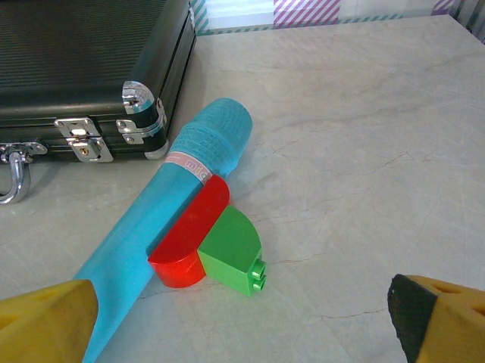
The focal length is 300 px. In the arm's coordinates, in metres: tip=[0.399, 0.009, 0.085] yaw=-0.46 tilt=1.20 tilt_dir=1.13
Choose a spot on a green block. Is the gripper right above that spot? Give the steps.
Green block: at (235, 261)
Going straight down, the gripper lands at: (252, 351)
Error right in the picture ≈ -0.006 m
Error up in the picture ≈ 0.033 m
Picture right, in the arm's axes = (cos(yaw), sin(yaw)) = (cos(-0.46), sin(-0.46)) = (0.896, -0.444)
Picture up, in the arm's axes = (-sin(yaw), cos(yaw)) = (0.444, 0.896)
Move = error right · picture right + error up · picture up = -0.006 · (0.896, -0.444) + 0.033 · (0.444, 0.896) = (0.009, 0.032) m
Goal = tip + move = (0.399, 0.009) + (0.009, 0.032) = (0.408, 0.041) m
Length of the move = √(0.009² + 0.032²) = 0.033 m
Lined up (within 0.02 m)? 0.033 ≥ 0.02, so no
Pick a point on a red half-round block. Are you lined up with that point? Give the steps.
Red half-round block: at (186, 242)
Going straight down, the gripper lands at: (252, 351)
Error right in the picture ≈ -0.032 m
Error up in the picture ≈ 0.043 m
Picture right, in the arm's axes = (cos(yaw), sin(yaw)) = (cos(-0.46), sin(-0.46)) = (0.896, -0.444)
Picture up, in the arm's axes = (-sin(yaw), cos(yaw)) = (0.444, 0.896)
Move = error right · picture right + error up · picture up = -0.032 · (0.896, -0.444) + 0.043 · (0.444, 0.896) = (-0.010, 0.053) m
Goal = tip + move = (0.399, 0.009) + (-0.010, 0.053) = (0.389, 0.062) m
Length of the move = √((-0.010)² + 0.053²) = 0.054 m
Lined up (within 0.02 m)? 0.054 ≥ 0.02, so no
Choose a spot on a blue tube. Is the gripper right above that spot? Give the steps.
Blue tube: at (170, 197)
Going straight down, the gripper lands at: (252, 351)
Error right in the picture ≈ -0.043 m
Error up in the picture ≈ 0.071 m
Picture right, in the arm's axes = (cos(yaw), sin(yaw)) = (cos(-0.46), sin(-0.46)) = (0.896, -0.444)
Picture up, in the arm's axes = (-sin(yaw), cos(yaw)) = (0.444, 0.896)
Move = error right · picture right + error up · picture up = -0.043 · (0.896, -0.444) + 0.071 · (0.444, 0.896) = (-0.007, 0.083) m
Goal = tip + move = (0.399, 0.009) + (-0.007, 0.083) = (0.392, 0.092) m
Length of the move = √((-0.007)² + 0.083²) = 0.083 m
Lined up (within 0.02 m)? 0.083 ≥ 0.02, so no
